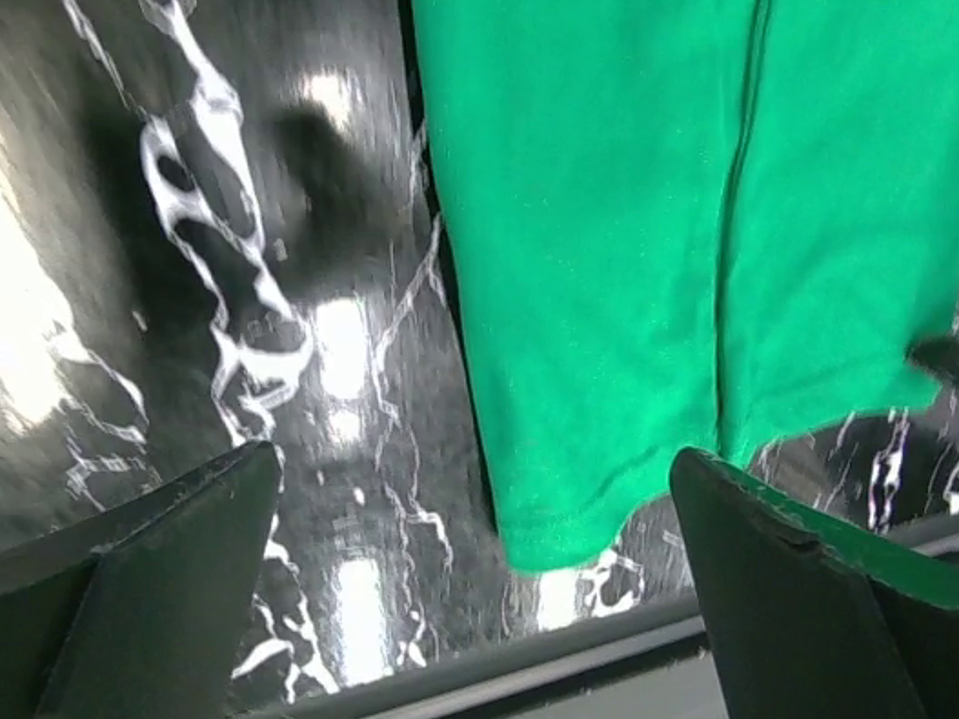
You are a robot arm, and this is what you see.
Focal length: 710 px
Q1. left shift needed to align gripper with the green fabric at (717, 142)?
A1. no

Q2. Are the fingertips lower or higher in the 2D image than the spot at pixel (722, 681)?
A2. higher

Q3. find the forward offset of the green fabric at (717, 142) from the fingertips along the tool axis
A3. around 11.6 centimetres

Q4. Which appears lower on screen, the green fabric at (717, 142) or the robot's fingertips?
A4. the robot's fingertips

